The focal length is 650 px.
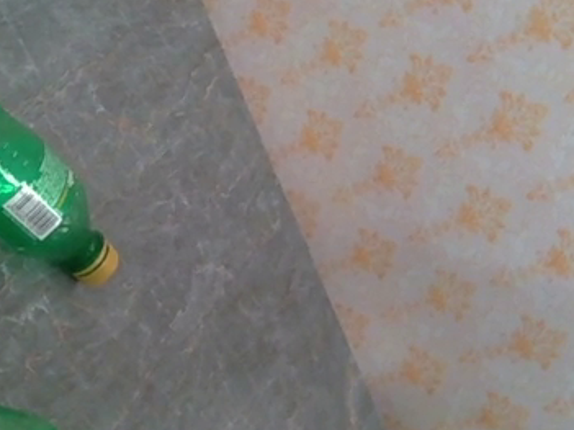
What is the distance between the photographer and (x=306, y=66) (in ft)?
2.342

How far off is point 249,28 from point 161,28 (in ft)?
0.527

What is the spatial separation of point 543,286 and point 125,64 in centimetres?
44.6

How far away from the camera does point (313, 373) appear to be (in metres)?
0.601

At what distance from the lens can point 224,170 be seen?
60.0cm

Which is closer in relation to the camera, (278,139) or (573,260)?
(573,260)

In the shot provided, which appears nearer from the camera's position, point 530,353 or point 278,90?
point 530,353

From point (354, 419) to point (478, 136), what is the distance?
0.302m

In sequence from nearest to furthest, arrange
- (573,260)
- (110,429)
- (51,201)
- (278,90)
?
(51,201)
(110,429)
(573,260)
(278,90)

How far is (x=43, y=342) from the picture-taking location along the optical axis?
36.6 centimetres

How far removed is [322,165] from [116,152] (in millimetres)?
295

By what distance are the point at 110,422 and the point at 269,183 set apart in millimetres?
330

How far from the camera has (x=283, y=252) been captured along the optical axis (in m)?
0.636

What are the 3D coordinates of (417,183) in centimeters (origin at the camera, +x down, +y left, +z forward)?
(-3.1, -13.3, 68.5)

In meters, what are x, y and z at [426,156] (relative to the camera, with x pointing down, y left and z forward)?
(-0.058, -0.139, 0.677)

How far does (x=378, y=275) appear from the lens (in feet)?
2.364

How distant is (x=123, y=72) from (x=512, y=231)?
0.399 metres

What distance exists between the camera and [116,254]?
1.334 ft

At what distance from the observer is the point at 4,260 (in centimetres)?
36.5

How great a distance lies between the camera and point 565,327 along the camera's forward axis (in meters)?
0.649

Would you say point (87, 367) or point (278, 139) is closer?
point (87, 367)

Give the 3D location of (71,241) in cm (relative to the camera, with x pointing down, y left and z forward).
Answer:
(1.5, 12.4, 35.9)

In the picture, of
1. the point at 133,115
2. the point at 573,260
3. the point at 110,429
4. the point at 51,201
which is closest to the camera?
the point at 51,201
